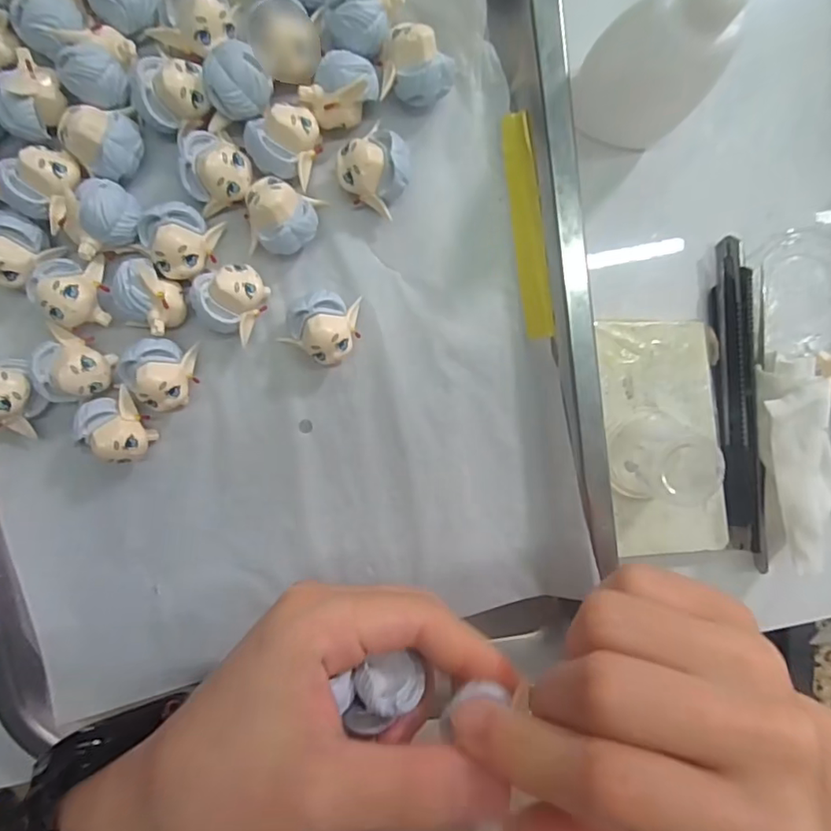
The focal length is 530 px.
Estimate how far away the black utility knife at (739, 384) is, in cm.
23.4
